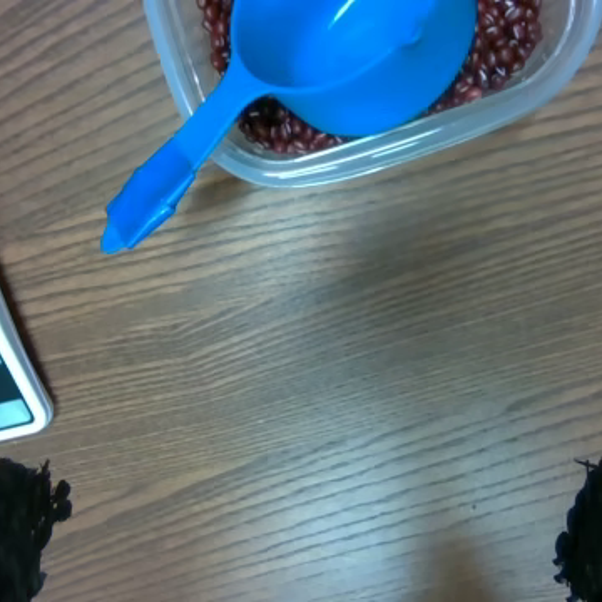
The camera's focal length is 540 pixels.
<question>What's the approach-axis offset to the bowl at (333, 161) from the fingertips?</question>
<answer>0.141 metres</answer>
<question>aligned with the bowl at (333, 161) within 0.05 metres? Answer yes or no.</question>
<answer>yes</answer>
